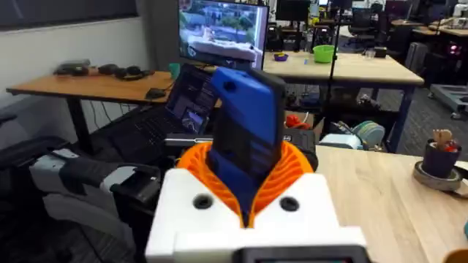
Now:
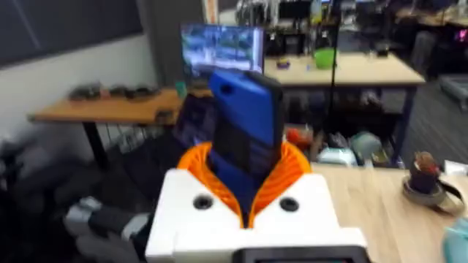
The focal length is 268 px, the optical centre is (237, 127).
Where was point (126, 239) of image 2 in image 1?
[106, 190]
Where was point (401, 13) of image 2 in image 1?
[397, 22]
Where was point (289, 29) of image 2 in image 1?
[287, 27]
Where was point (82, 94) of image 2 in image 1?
[69, 70]
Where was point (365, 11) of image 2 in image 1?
[361, 16]
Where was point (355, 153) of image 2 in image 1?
[360, 139]
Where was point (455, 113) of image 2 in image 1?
[446, 119]
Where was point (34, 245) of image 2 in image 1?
[3, 227]
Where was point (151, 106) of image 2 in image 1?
[141, 85]
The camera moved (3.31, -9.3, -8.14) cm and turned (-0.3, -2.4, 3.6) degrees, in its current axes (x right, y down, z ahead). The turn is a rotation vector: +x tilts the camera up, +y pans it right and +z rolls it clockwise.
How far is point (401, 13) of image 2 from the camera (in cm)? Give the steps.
Match in image 1: (397, 22)
Lens distortion: small
With the camera's turn undone = (397, 22) rotated by (0.3, 2.4, -3.6) degrees = (406, 7)
Disparity in y = 7 - 13 = -6 px, too small to triangulate
Depth by eye ~ 511.0 cm
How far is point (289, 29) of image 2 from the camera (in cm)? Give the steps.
Match in image 1: (287, 27)
Lens distortion: small
With the camera's turn undone = (287, 27) rotated by (0.3, 2.4, -3.6) degrees = (292, 21)
Disparity in y = 21 - 29 = -8 px, too small to triangulate
Depth by eye ~ 484.7 cm
